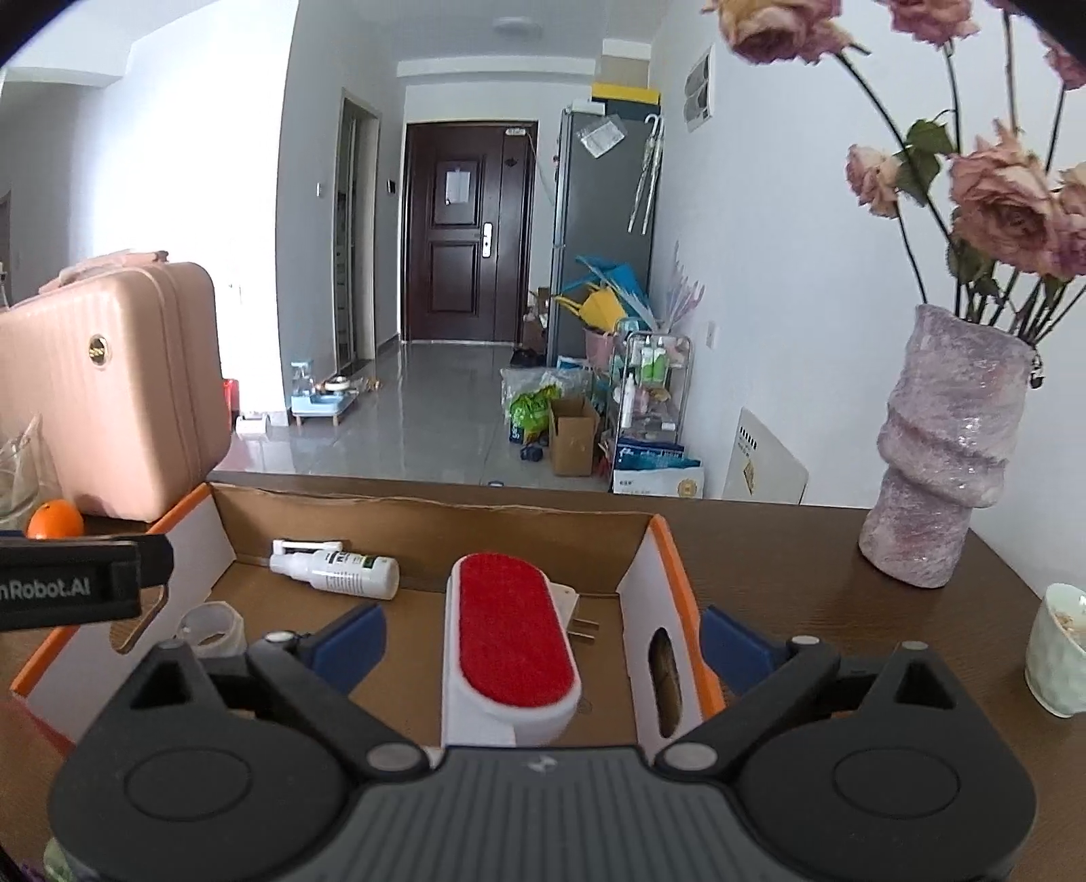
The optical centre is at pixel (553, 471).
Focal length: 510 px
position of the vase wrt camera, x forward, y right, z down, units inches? 12.0, 12.6, -1.7
